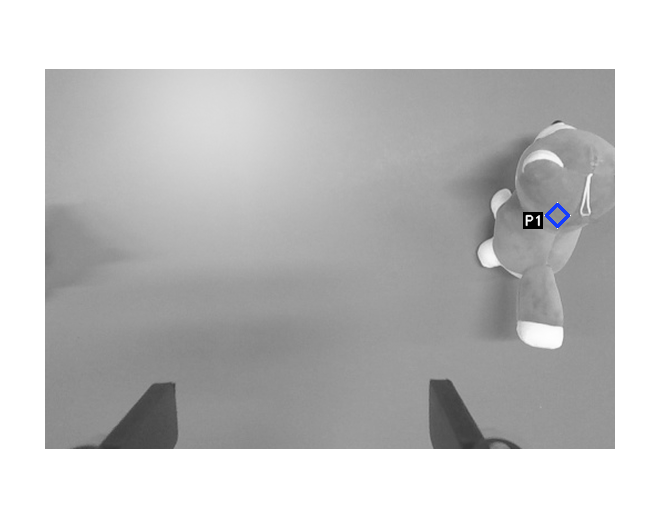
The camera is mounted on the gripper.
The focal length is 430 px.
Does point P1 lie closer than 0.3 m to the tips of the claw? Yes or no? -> no
